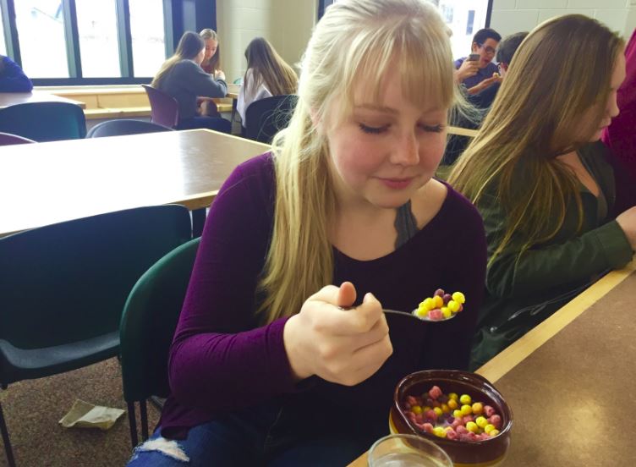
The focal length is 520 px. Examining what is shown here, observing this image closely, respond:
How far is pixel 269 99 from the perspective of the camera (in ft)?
12.6

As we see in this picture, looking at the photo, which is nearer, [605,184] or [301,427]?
[301,427]

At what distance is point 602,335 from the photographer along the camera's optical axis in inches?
35.8

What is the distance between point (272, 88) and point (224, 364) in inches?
151

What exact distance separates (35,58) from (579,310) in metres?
5.62

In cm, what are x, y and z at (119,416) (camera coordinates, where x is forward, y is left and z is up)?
(180, 69, -64)

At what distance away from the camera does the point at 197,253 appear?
3.00 ft

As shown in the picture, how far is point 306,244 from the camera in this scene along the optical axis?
895 millimetres

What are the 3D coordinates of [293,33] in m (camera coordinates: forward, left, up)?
(6.44, 0.31, 2.50)

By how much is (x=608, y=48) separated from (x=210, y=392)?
120 centimetres

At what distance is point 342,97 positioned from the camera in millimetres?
767

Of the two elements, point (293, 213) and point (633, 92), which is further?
point (633, 92)

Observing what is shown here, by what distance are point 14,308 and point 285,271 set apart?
0.76 metres

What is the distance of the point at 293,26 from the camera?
6.40m

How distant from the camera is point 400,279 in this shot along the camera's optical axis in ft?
3.10

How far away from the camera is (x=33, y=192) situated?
1604 mm

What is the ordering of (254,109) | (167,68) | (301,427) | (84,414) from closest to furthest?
(301,427), (84,414), (254,109), (167,68)

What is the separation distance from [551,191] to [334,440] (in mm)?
772

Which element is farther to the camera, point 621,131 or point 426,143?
point 621,131

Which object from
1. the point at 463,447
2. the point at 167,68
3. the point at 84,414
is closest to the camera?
the point at 463,447

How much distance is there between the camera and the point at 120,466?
5.25ft

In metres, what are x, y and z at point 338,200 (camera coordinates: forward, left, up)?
(0.96, -0.04, 0.06)

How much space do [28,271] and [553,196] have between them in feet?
4.13
